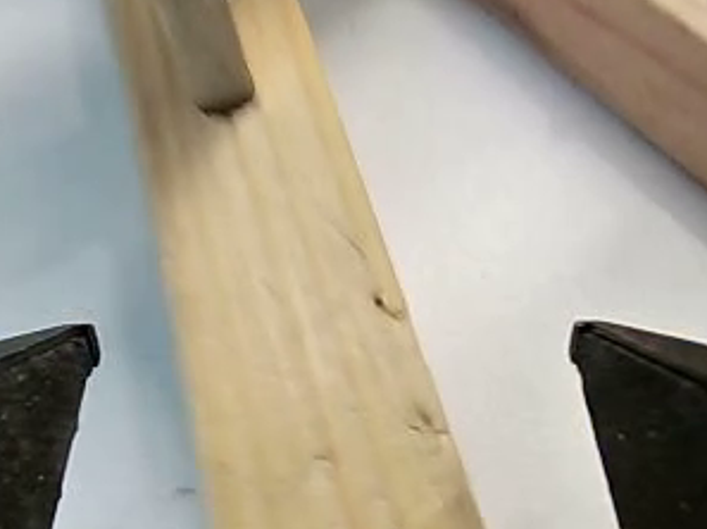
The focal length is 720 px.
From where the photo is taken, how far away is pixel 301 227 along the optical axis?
124mm

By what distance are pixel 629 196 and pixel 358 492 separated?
89 millimetres

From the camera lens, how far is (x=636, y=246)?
5.81 inches

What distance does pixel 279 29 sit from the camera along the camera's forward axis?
0.481ft

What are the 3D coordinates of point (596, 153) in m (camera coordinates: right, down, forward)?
(0.052, -0.024, 0.159)

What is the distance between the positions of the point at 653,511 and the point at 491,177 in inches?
3.57

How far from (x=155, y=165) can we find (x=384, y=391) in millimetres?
60

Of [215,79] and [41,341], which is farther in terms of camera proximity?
[215,79]

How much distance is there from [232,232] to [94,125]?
0.06m

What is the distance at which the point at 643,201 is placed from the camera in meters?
0.15

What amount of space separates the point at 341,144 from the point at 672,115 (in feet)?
0.23

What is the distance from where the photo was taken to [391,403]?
108 millimetres

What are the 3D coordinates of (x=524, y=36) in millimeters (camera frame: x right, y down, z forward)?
(39, -52, 172)

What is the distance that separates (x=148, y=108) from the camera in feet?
0.45

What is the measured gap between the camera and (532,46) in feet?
0.56

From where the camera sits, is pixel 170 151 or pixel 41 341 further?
pixel 170 151

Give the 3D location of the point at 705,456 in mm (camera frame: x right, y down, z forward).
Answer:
(33, 18, 69)

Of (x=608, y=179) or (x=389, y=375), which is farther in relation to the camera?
(x=608, y=179)

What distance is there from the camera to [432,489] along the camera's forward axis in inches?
4.00

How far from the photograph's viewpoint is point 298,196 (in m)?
0.13
